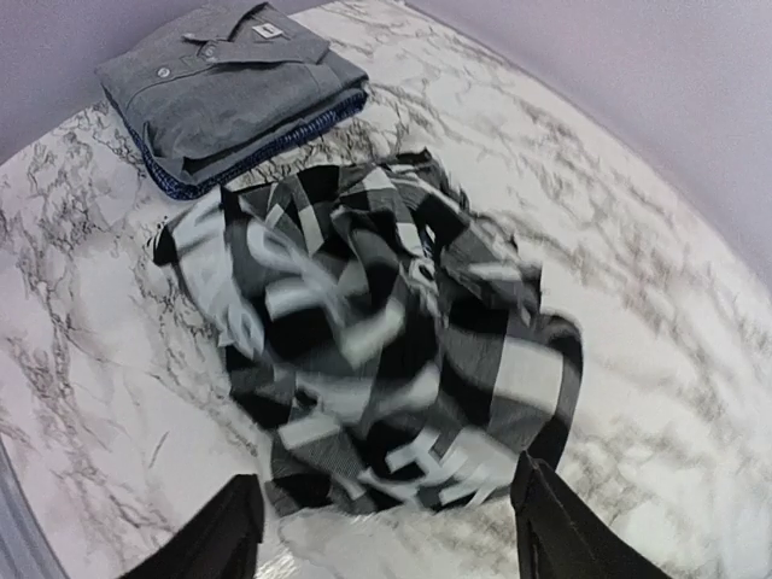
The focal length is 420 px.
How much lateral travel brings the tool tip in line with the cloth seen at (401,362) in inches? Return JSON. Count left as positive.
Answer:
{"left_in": -0.4}
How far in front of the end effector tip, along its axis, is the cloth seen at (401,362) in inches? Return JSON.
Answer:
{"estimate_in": 3.5}
